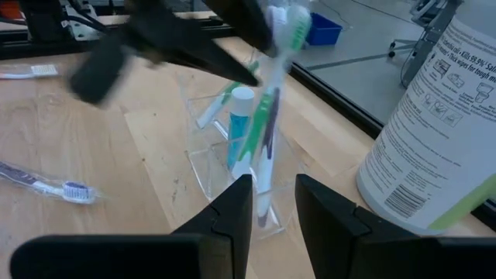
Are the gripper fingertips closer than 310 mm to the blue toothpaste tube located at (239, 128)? Yes.
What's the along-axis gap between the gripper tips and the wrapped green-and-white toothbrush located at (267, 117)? That'd be 3.6 in.
